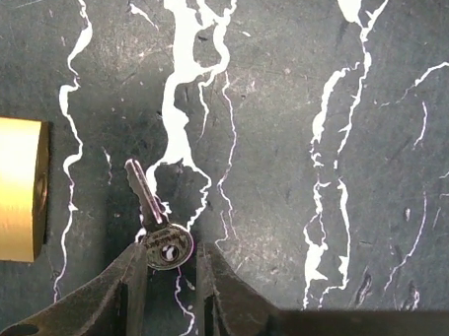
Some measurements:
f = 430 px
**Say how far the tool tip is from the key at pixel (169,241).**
About 0.4 in.

